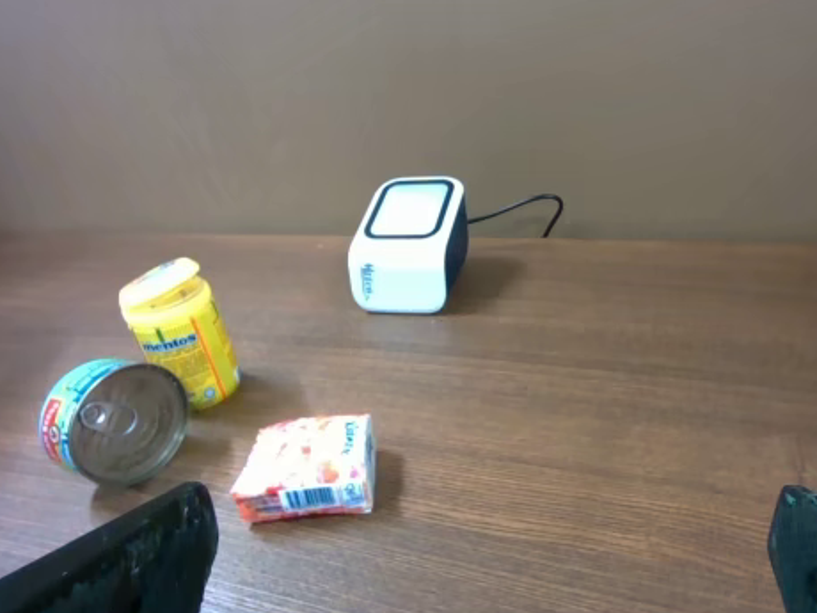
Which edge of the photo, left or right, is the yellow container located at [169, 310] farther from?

Right

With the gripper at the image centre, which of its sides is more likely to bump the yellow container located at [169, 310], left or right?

Left

